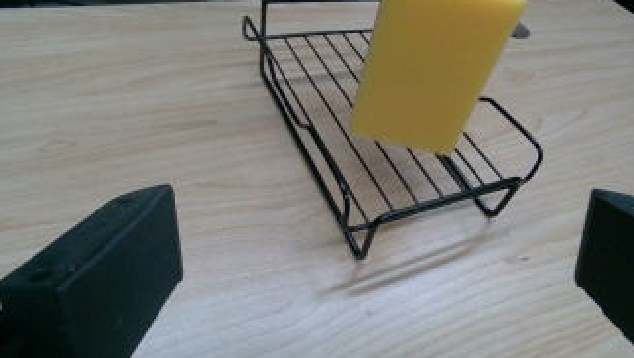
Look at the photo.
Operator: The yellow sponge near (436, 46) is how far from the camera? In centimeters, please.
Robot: 22.5
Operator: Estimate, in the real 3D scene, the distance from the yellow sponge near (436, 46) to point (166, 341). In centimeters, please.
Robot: 20.4
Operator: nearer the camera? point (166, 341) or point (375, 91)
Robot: point (166, 341)
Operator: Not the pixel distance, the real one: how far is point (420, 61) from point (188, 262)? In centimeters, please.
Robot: 17.1
